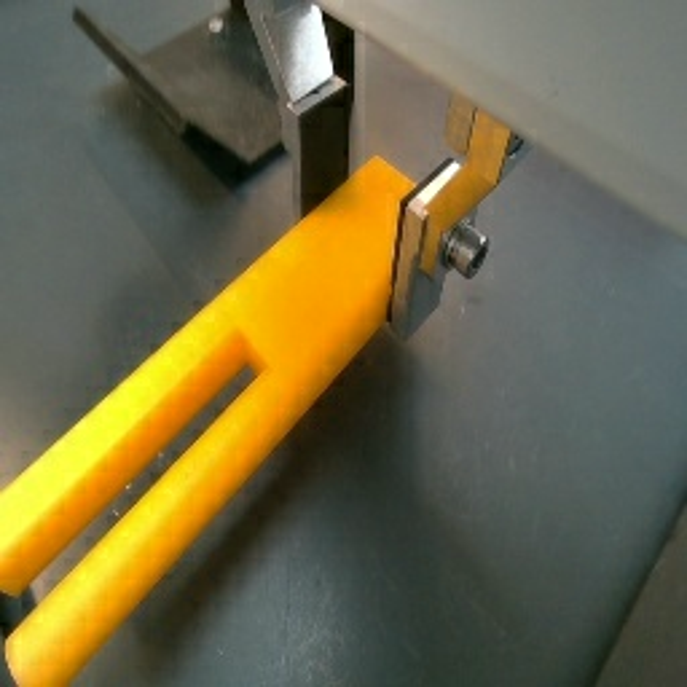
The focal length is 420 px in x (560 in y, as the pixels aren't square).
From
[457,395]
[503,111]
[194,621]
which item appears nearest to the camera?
[503,111]

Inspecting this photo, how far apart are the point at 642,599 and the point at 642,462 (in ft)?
0.133

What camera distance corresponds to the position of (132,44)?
28.8cm

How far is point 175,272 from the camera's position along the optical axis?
0.192m

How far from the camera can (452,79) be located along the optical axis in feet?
0.217

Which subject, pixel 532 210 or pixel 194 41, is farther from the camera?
pixel 194 41

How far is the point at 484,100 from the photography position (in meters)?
0.063

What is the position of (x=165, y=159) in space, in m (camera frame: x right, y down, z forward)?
(-0.094, -0.077, 0.229)

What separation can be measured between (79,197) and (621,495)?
26.1cm

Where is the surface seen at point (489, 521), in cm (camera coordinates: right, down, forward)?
(5.1, 4.3, 13.8)

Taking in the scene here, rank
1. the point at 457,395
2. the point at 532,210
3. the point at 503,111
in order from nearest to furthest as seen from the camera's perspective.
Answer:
1. the point at 503,111
2. the point at 457,395
3. the point at 532,210

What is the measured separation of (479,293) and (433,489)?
0.233 feet

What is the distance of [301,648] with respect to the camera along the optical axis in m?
0.123

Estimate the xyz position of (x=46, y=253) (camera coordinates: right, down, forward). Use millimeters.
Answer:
(-139, -33, 200)

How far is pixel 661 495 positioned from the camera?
139 mm

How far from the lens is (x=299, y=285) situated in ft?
0.420

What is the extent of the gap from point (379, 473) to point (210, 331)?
68 millimetres

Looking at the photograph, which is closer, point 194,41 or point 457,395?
point 457,395

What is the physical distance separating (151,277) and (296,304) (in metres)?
0.098

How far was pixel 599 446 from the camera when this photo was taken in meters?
0.148

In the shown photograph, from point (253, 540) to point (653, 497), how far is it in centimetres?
13.3

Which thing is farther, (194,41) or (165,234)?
(194,41)

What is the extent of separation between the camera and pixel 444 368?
16.4 centimetres
